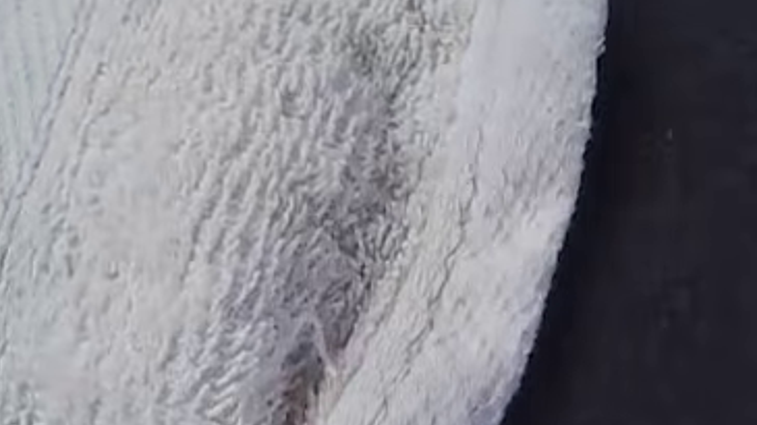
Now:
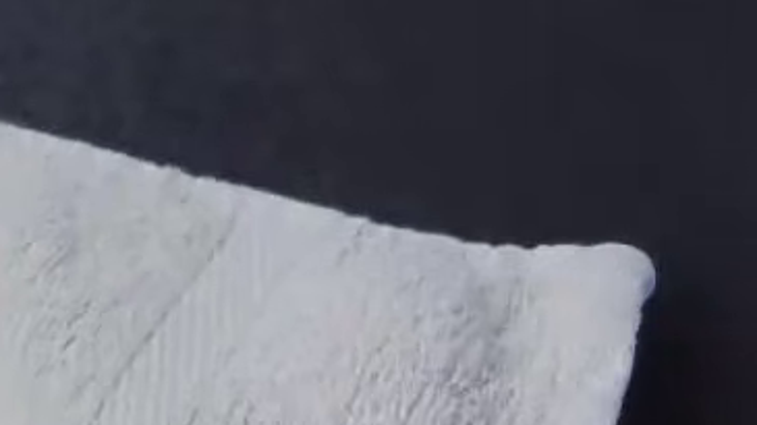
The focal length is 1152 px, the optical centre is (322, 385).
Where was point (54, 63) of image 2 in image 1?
out of view
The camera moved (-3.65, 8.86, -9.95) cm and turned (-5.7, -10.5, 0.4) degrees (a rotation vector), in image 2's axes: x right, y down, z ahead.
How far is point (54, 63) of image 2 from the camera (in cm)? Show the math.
Match in image 1: out of view, so can't triangulate
Depth by eye: about 25.2 cm
